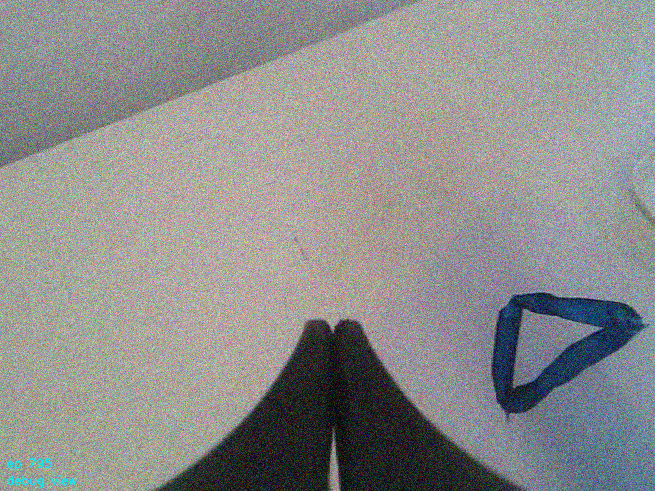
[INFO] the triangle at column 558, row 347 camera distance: 15 inches
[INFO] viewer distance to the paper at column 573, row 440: 14 inches
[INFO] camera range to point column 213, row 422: 16 inches
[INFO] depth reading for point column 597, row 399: 14 inches
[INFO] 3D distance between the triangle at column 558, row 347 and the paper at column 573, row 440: 3 inches
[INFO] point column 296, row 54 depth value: 26 inches
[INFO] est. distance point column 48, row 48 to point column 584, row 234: 23 inches
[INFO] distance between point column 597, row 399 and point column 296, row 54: 21 inches
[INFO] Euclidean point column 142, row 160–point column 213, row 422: 13 inches
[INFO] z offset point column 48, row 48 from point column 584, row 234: 5 inches
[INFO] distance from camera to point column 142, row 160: 23 inches
